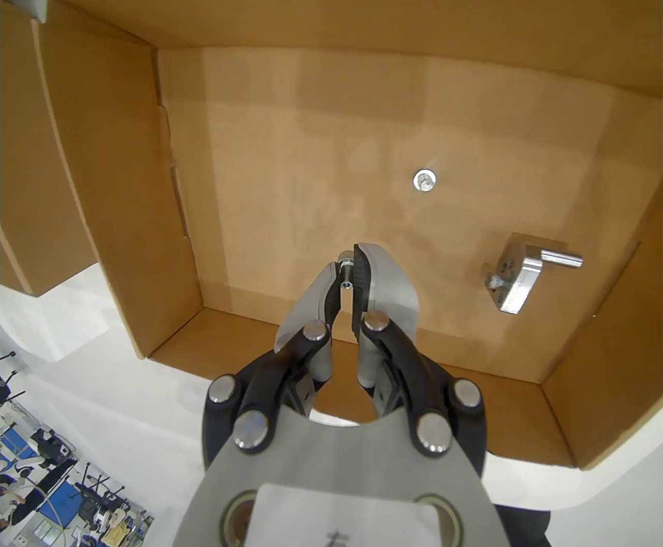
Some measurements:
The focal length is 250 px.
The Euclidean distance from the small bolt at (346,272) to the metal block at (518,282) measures 0.096 meters.
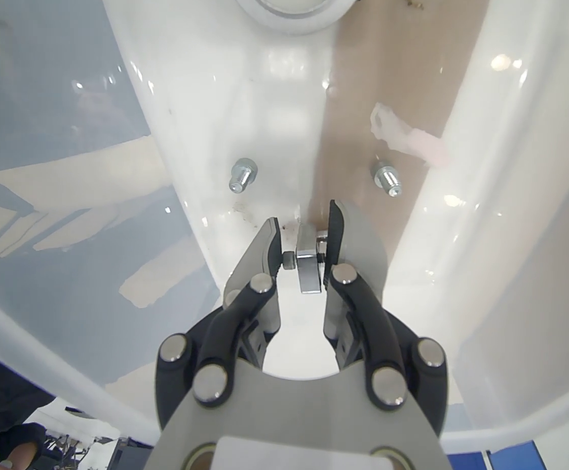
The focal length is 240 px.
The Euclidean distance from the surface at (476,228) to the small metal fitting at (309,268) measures 0.116 meters.
